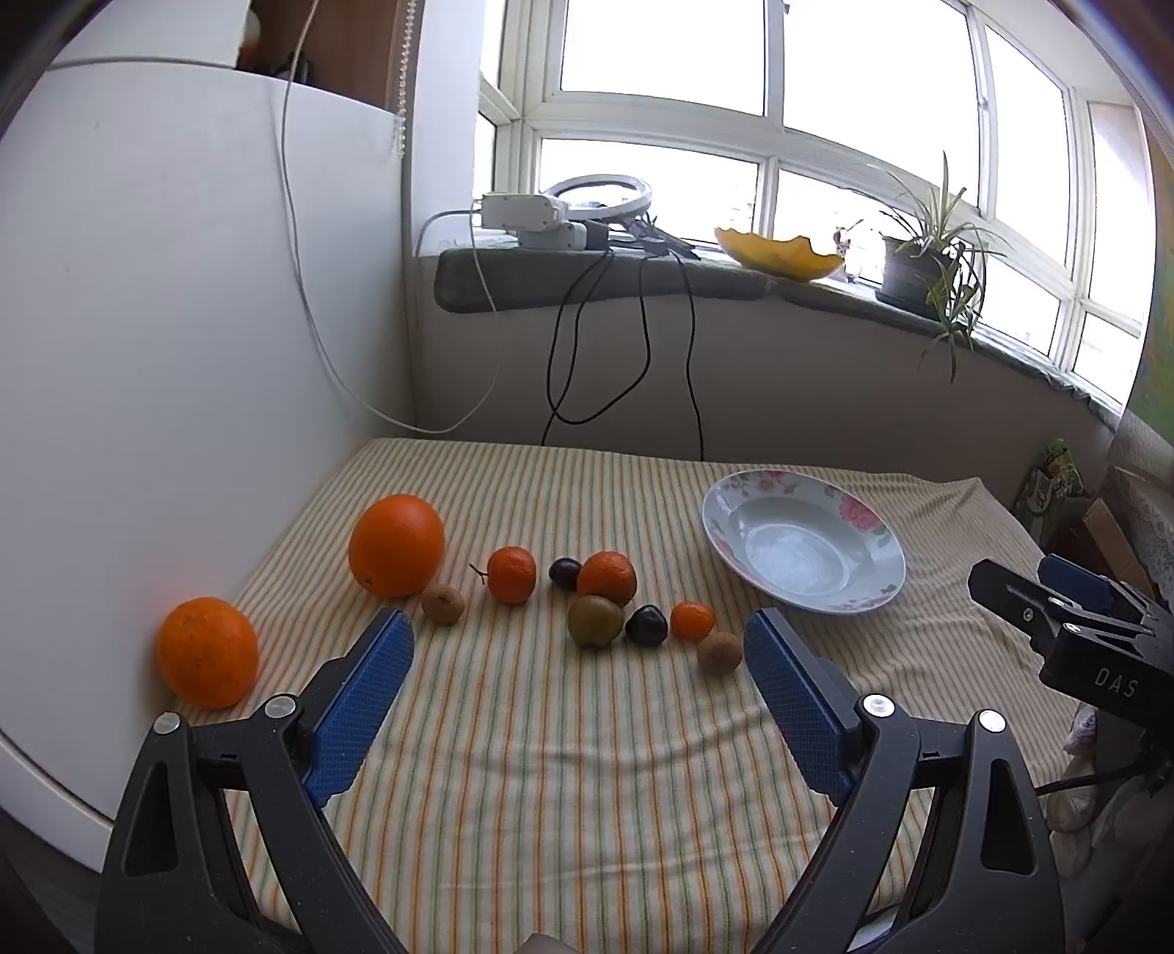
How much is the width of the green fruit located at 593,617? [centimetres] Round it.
3 centimetres
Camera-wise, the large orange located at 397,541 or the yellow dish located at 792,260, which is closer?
the large orange
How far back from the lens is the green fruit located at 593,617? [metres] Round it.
0.25 metres
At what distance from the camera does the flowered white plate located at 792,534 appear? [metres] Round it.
0.35 metres
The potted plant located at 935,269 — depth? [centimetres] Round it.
42 centimetres
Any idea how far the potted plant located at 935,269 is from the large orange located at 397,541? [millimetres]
713 millimetres
